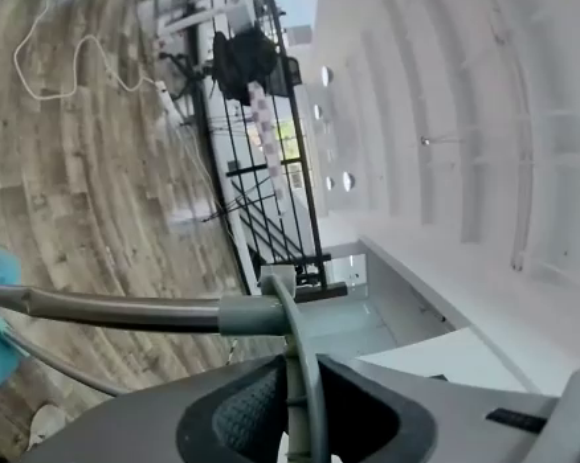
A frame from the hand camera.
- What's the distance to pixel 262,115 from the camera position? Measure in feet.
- 4.8 feet
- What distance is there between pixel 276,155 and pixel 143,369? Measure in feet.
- 5.3 feet
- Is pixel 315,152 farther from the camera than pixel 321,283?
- yes
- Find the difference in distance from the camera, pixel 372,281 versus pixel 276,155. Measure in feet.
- 11.6 feet
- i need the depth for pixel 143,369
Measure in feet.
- 2.3 feet
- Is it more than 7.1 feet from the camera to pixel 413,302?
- yes
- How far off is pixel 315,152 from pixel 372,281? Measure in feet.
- 13.8 feet
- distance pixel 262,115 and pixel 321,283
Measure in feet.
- 6.5 feet
